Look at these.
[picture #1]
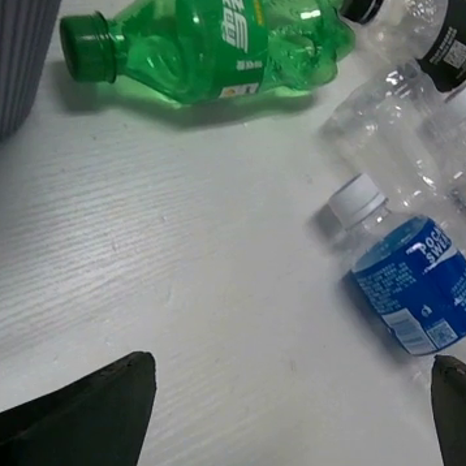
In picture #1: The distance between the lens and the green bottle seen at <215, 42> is 255 mm.
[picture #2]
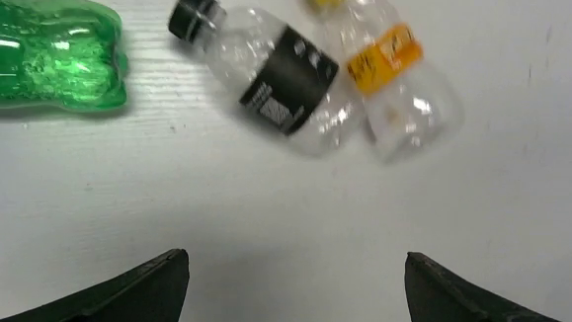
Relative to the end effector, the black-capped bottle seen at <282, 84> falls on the left.
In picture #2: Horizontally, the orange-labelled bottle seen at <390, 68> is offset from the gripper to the right.
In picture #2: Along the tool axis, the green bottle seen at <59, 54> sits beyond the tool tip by 112 mm.
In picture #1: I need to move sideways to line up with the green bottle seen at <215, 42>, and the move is 43 mm to the left.
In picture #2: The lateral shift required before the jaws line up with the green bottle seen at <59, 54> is 127 mm to the left.
